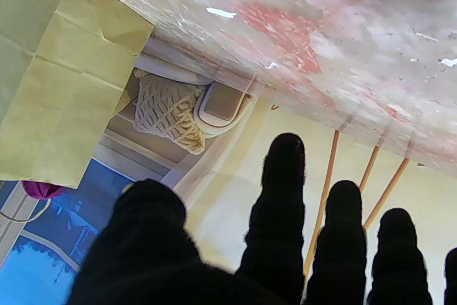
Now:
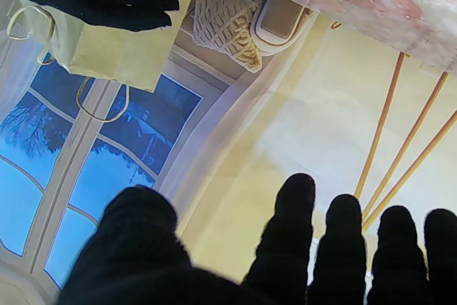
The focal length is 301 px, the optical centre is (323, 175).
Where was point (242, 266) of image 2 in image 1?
out of view
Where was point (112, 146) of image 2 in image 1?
[37, 242]
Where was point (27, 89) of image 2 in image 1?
out of view
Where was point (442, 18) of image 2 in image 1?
[351, 106]
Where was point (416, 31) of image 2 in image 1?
[338, 115]
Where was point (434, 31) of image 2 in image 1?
[351, 115]
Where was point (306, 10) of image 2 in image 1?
[247, 95]
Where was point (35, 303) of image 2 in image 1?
out of view
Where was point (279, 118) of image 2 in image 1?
[223, 197]
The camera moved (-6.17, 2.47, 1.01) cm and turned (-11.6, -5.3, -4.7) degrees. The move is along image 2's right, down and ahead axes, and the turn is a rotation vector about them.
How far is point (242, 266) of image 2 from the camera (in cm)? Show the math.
Same point in image 1: out of view, so can't triangulate
Depth ≈ 64.9 cm
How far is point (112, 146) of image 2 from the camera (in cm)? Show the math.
Same point in image 1: (37, 242)
Lens distortion: too large to triangulate
Depth ≈ 70.9 cm
